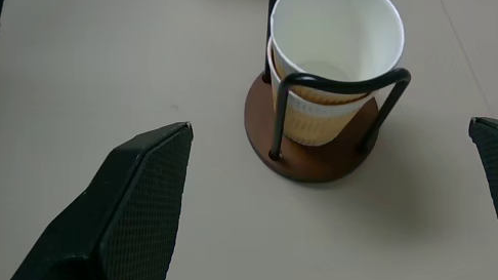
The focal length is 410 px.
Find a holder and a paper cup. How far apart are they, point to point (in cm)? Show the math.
Holder: pixel (294, 161), depth ≈ 27.7 cm
Paper cup: pixel (337, 29), depth ≈ 25.5 cm
Gap across the image ≈ 9.2 cm
Depth gap = 27.7 - 25.5 = 2.2 cm
Distance = √(gap across the image² + depth gap²) = √(9.2² + 2.2²) = 9.5 cm
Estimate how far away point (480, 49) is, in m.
0.36
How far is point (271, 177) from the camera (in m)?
0.28
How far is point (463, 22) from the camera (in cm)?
37.0
